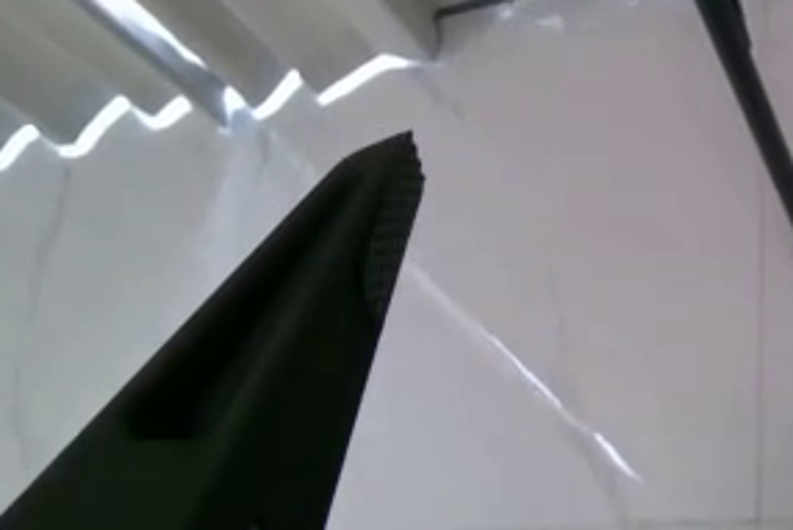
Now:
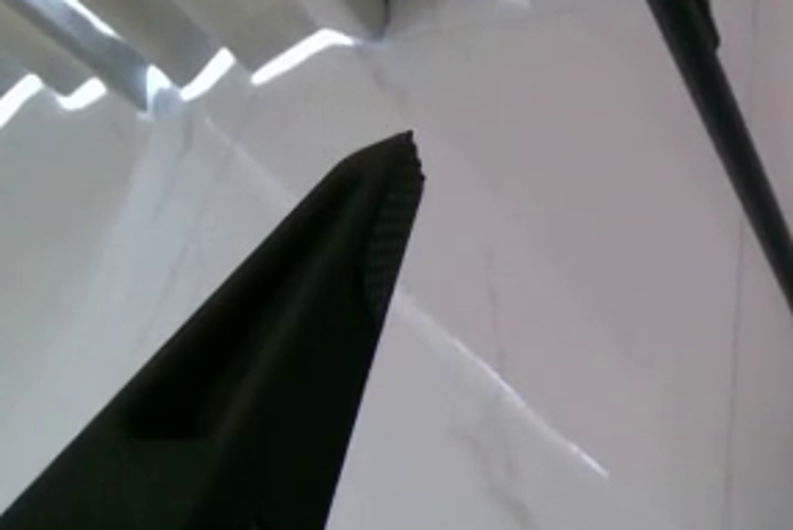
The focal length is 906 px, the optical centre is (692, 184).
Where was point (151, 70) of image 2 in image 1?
[228, 92]
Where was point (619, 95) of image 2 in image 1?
[650, 99]
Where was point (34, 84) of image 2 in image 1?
[122, 106]
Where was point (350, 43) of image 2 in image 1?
[406, 64]
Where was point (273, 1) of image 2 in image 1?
[336, 29]
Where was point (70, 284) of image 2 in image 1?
[171, 280]
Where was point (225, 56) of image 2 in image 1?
[294, 79]
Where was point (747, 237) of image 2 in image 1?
[767, 213]
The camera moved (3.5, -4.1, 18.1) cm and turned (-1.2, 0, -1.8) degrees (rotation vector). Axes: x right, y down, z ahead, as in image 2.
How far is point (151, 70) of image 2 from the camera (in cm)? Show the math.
Match in image 1: (228, 92)
Lens distortion: small
Corrected for the turn = (228, 92) rotated by (1.2, 0, 1.8) degrees = (230, 58)
Parallax in x = 230 − 151 = 79 px
Pixels from centre = 230 − 692 = -462 px
Depth = (focal length × move right − pixels from centre × move ahead) / parallax = (906 × 3.5 − (-462) × 18.1) / 79 = (3171 − (-8362.2)) / 79 = 11533.2 / 79 = 146.0 cm
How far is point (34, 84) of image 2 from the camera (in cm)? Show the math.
Match in image 1: (122, 106)
Lens distortion: too large to triangulate
Estimated depth ≈ 156.1 cm
